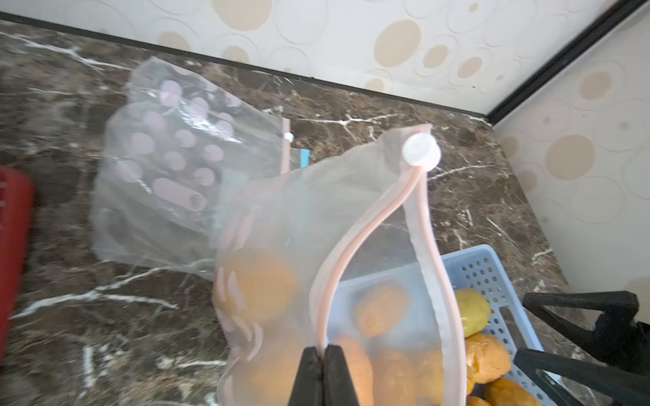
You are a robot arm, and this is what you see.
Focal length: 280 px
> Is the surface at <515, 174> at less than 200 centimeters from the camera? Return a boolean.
true
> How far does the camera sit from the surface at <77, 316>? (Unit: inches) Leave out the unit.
11.9
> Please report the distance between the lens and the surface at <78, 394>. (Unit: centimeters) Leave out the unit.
27.8
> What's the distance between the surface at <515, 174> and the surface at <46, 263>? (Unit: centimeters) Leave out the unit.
94.5
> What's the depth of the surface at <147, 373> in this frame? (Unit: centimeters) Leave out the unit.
30.5
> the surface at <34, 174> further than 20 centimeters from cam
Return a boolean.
true
